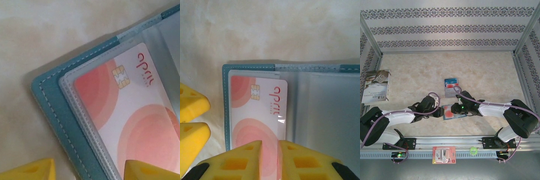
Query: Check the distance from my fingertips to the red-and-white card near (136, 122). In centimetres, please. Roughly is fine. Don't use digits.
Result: four centimetres
